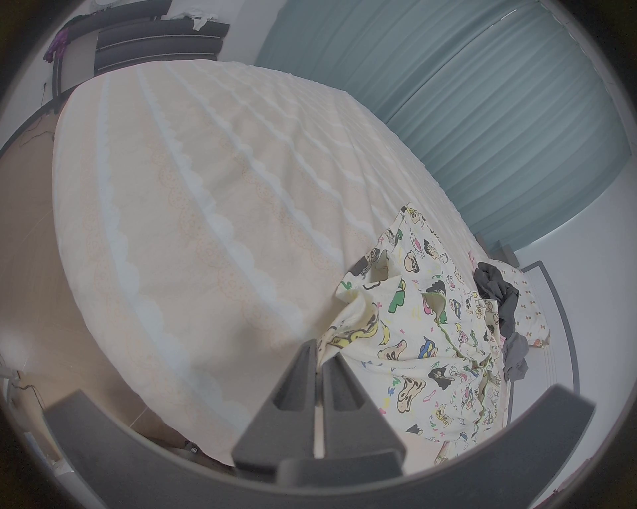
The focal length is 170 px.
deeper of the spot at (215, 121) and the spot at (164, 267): the spot at (215, 121)
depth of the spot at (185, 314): 3.6 inches
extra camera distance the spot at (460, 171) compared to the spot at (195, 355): 38.6 inches
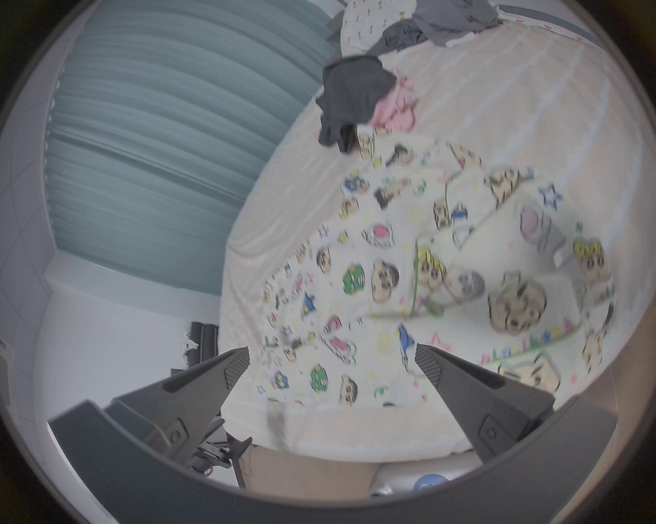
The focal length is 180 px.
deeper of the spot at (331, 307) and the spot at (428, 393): the spot at (331, 307)
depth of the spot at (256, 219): 33.2 inches
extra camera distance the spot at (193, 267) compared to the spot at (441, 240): 66.9 inches
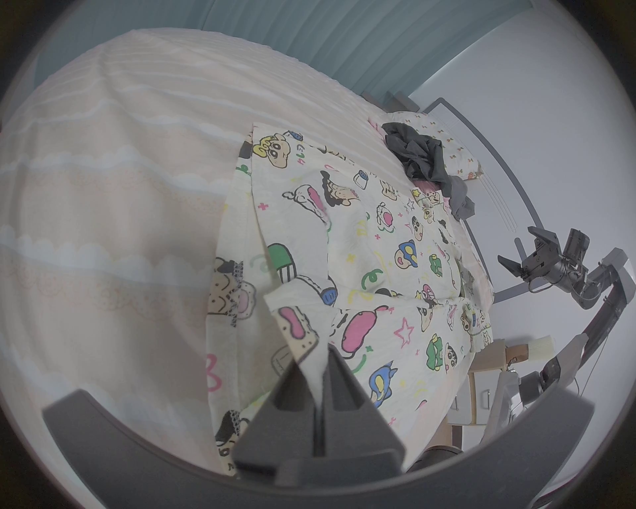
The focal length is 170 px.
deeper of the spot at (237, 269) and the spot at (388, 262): the spot at (388, 262)
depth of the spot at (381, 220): 8.7 inches
